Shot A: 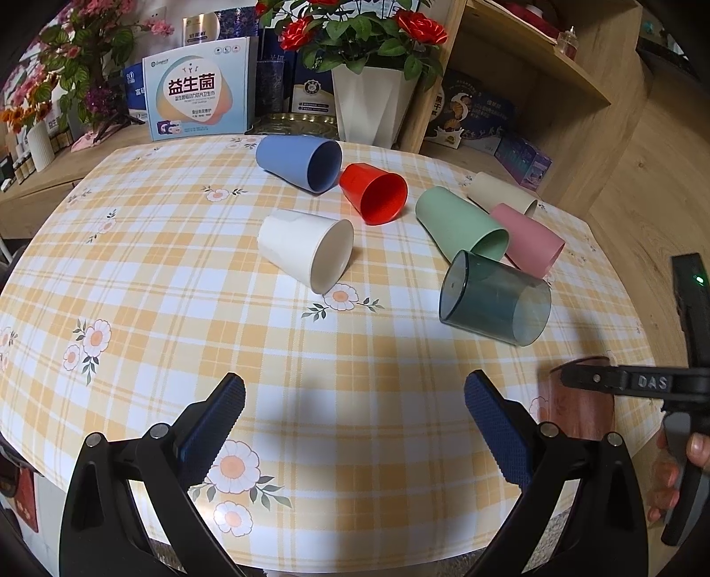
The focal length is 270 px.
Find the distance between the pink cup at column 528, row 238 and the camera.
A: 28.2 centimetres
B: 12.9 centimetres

A

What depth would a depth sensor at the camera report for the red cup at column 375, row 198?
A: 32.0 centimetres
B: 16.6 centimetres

A

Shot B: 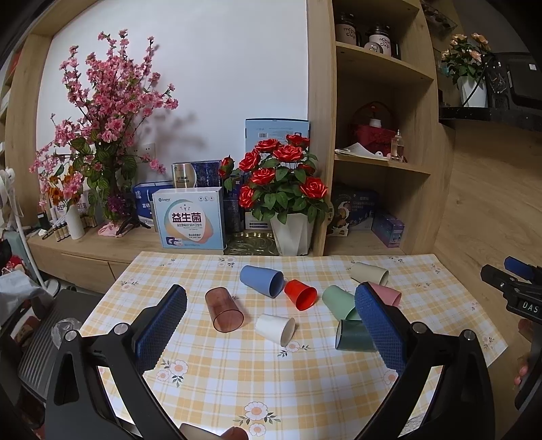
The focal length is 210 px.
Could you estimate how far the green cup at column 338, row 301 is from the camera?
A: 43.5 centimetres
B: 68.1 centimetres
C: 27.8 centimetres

A

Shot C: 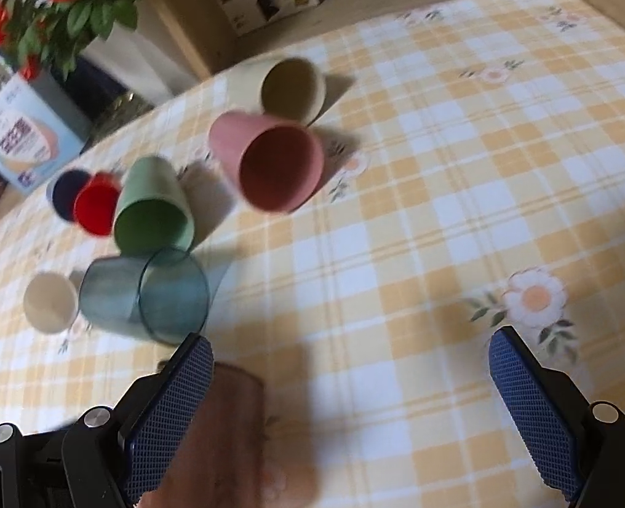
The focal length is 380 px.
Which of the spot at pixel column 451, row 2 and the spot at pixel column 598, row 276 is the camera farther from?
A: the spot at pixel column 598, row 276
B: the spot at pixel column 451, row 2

B

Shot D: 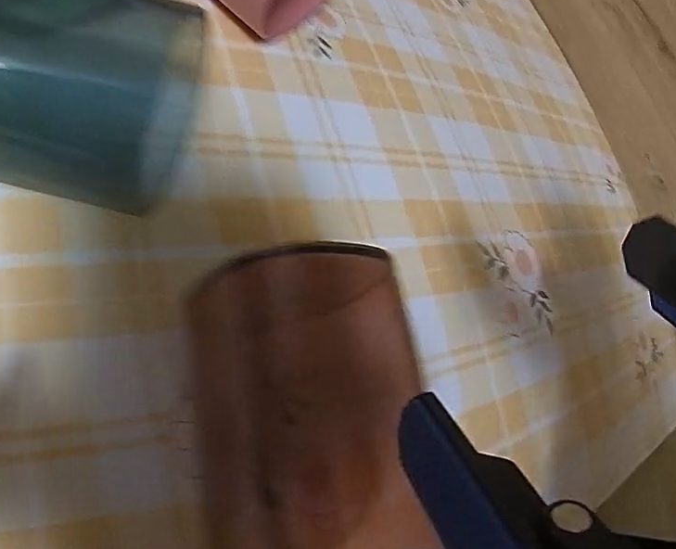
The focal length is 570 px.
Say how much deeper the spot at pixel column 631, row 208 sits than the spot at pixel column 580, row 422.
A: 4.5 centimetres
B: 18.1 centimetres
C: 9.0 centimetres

B

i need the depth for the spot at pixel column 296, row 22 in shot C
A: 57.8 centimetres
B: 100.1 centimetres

A

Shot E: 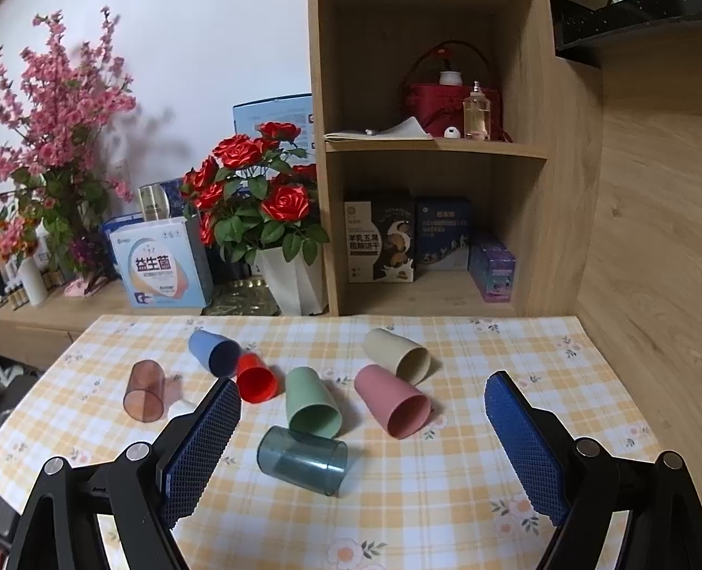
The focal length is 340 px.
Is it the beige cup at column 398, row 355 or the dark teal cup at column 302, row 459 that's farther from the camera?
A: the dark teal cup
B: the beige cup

B

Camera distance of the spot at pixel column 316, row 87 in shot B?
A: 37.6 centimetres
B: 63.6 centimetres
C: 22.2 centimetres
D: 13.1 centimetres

B

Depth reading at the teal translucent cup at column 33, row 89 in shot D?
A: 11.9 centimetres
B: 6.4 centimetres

A

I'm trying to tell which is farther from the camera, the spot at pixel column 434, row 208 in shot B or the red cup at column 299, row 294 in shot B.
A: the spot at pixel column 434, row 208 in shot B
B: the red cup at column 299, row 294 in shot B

A

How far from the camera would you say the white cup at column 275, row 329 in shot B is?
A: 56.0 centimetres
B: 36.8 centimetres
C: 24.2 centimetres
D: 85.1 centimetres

B

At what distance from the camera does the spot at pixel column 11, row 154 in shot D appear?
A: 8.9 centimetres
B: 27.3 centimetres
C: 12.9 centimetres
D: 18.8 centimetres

C

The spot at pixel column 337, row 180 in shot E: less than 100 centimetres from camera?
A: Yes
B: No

A

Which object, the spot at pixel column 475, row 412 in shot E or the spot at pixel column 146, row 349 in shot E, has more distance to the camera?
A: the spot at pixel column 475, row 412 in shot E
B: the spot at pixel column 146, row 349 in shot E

B

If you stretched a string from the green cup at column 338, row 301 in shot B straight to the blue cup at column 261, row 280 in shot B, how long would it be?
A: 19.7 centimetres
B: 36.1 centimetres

A

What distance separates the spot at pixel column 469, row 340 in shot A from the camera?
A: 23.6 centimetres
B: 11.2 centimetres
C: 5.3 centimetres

A

